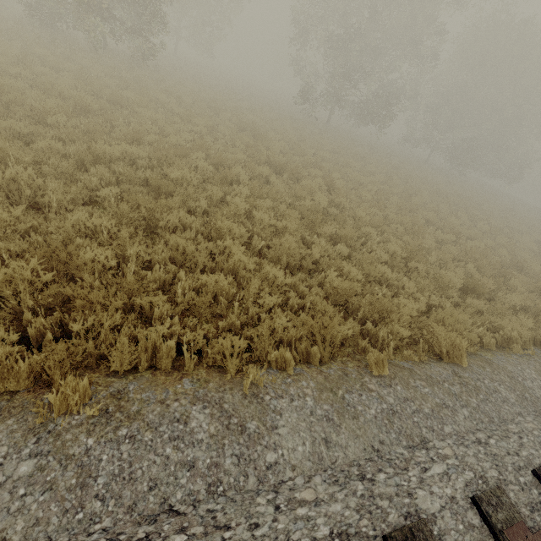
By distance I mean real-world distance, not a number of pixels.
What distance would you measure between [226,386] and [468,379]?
4.08 meters

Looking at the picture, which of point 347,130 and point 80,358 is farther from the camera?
point 347,130

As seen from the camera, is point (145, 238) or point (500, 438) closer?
point (500, 438)

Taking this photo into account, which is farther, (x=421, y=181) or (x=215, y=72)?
(x=215, y=72)

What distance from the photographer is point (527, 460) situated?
339 cm

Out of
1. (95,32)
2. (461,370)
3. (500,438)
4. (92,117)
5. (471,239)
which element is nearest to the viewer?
(500,438)

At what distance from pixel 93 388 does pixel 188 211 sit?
4782 millimetres

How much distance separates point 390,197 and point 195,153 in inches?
381

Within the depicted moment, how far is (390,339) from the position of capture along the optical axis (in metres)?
5.04

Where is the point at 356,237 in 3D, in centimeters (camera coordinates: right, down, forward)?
(256, -97, 807)

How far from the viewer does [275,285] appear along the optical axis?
5.07 metres

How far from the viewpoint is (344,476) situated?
8.59 feet

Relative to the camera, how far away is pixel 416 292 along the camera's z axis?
22.9 ft

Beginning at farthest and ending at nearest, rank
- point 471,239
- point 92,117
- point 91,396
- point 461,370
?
point 471,239
point 92,117
point 461,370
point 91,396

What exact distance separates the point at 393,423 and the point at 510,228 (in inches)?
860

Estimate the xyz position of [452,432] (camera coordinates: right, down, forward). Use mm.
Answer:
(2375, 2111, 3527)

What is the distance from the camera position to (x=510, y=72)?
2795 cm

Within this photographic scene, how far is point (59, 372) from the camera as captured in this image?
2.51 m

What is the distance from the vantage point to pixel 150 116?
10453 mm

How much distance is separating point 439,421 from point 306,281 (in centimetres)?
331

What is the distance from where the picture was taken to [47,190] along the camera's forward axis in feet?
16.3
